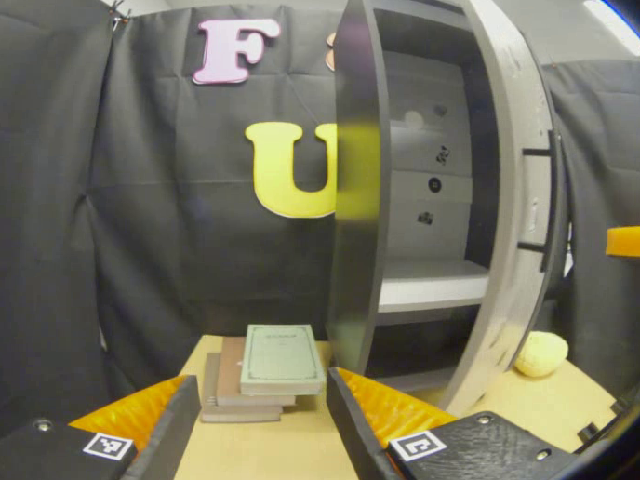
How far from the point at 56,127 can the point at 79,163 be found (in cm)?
15.0

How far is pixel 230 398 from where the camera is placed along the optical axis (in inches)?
20.46

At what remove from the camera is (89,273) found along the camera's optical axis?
0.68 meters

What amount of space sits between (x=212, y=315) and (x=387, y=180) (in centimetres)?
74.0

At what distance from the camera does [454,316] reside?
2.611ft

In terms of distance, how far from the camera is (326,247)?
882 millimetres

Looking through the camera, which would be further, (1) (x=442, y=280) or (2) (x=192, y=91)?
(2) (x=192, y=91)

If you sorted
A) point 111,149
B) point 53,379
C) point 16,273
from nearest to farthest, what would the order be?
point 16,273, point 53,379, point 111,149

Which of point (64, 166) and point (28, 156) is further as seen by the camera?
point (64, 166)

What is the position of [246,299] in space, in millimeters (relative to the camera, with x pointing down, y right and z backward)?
(210, -223, -879)

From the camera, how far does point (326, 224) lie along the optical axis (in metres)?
0.87

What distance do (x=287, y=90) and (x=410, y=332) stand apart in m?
0.88

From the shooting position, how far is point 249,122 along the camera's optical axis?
0.81 metres

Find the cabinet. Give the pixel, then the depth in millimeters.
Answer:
[413, 168], 714 millimeters

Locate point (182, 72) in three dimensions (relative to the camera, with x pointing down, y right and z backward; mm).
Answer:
(-622, -415, -739)

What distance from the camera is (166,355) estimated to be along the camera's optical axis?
33.30 inches

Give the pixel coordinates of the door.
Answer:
(520,197)

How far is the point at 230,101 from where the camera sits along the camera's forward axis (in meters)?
0.79

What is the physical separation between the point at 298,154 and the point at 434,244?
48.3 centimetres
